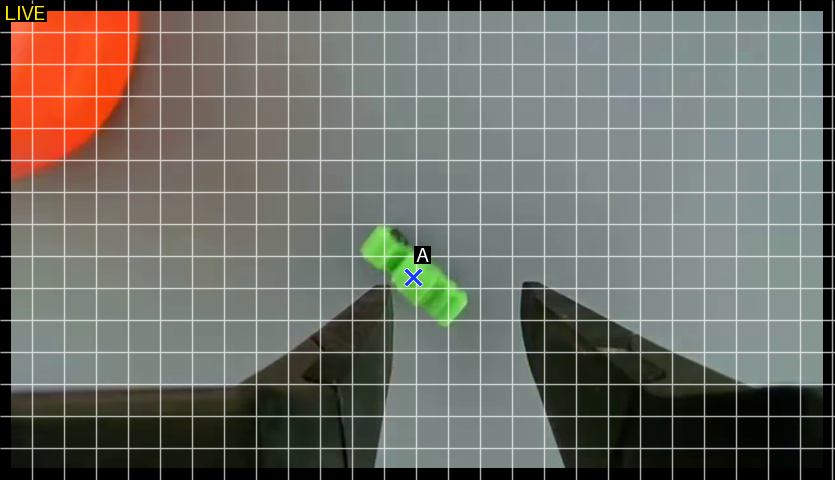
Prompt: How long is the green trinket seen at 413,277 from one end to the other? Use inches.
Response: 1.4 inches

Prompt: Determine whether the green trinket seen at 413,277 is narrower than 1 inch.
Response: yes

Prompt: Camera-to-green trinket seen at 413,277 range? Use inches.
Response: 4.7 inches

